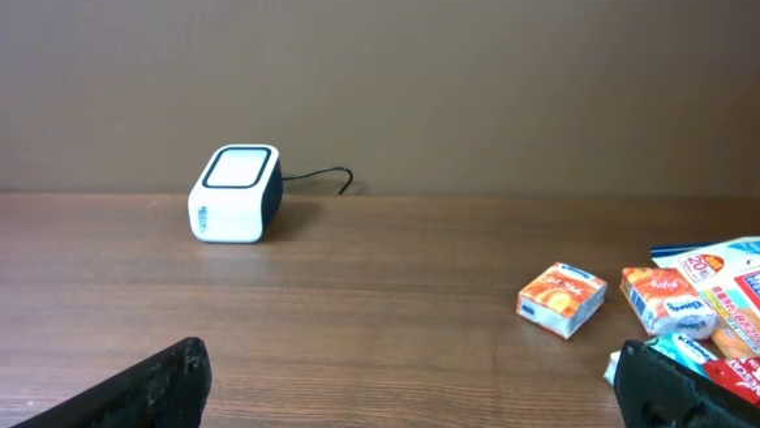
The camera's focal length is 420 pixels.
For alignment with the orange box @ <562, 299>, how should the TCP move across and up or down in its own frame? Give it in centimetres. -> The gripper should go 12.8 cm right and 15.6 cm down.
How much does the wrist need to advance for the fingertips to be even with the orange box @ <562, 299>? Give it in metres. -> Still 0.228 m.
